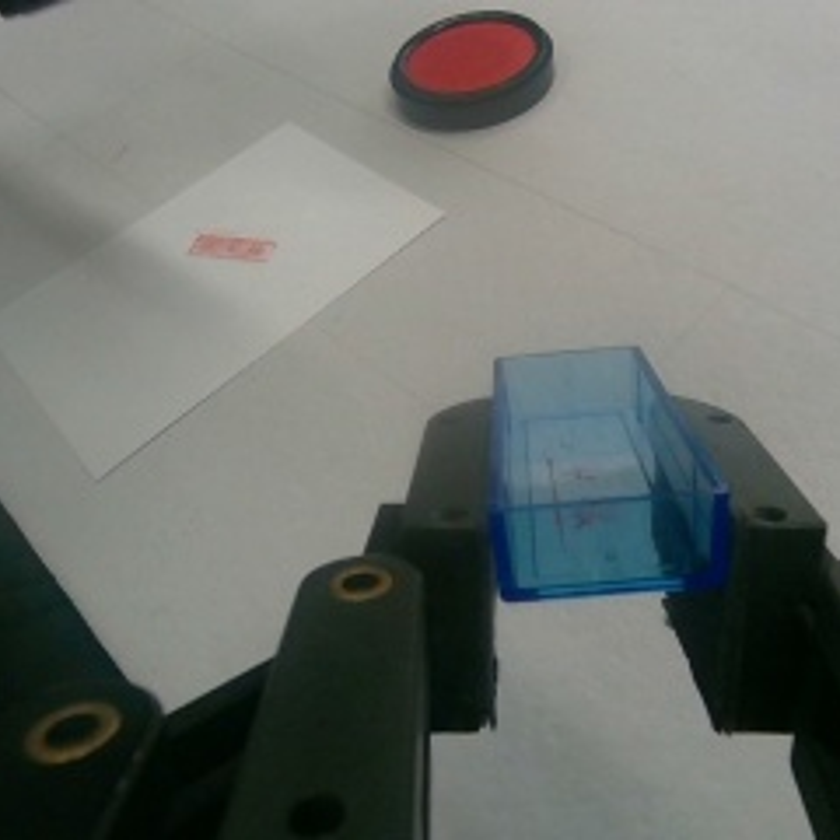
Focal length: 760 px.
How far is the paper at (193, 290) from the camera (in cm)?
27.6
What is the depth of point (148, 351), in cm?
26.2
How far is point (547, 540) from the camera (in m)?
0.080
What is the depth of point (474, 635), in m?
0.076
